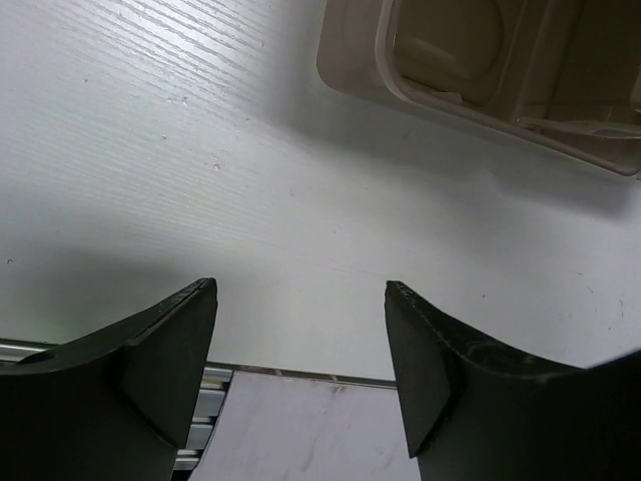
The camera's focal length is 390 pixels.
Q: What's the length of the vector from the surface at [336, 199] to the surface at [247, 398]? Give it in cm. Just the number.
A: 16.6
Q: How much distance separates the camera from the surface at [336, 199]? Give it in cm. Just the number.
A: 28.7
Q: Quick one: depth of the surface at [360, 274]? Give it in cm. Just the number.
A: 31.5
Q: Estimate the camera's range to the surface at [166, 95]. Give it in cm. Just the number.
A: 22.4
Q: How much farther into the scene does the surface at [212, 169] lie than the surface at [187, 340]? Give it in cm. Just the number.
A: 13.0
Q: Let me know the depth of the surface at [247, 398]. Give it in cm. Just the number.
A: 30.2
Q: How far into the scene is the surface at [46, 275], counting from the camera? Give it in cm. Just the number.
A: 22.4
